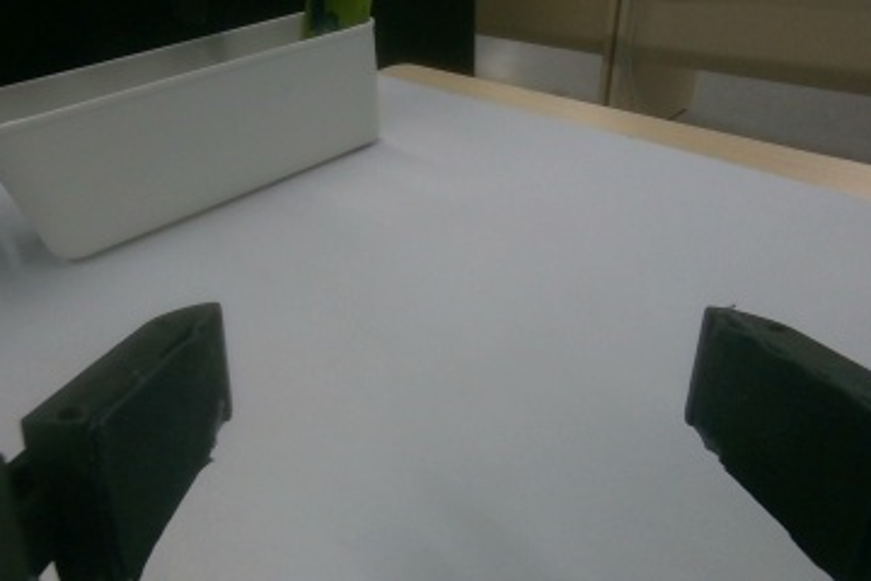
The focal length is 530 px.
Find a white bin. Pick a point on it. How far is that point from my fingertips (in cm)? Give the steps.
Where the fingertips would meet: at (449, 320), depth ≈ 11.2 cm
White bin: at (124, 141), depth ≈ 32.5 cm
Ahead = object depth - fingertip depth = 32.5 - 11.2 = 21.3 cm
Right of the fingertips ≈ -18.5 cm
Down from the fingertips ≈ -9.9 cm
Total distance = √(ahead² + right² + down²) = √(21.3² + (-18.5)² + (-9.9)²) = 29.9 cm
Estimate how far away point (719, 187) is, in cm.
34.1
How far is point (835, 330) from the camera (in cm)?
23.6
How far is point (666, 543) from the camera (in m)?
0.173
